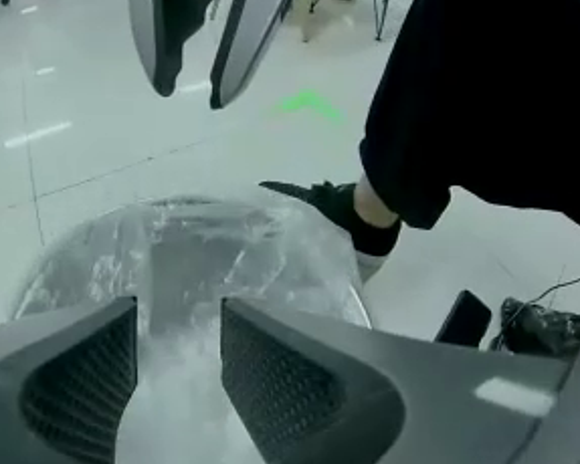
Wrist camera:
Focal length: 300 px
### What's the camera's distance to the spot at [106, 65]?
a) 82.6 centimetres b) 131.2 centimetres
a

### how far away is the spot at [69, 81] from the camera in this shot
a) 73.1 centimetres b) 110.4 centimetres
a

### am i right that the spot at [267, 402] is further from camera than the spot at [235, 53]
a) Yes b) No
b

### the spot at [279, 45] vs the spot at [35, 200], which is further away
a) the spot at [35, 200] b) the spot at [279, 45]
b

### Depth estimate for the spot at [77, 204], please.
a) 51.5 centimetres b) 109.5 centimetres
a

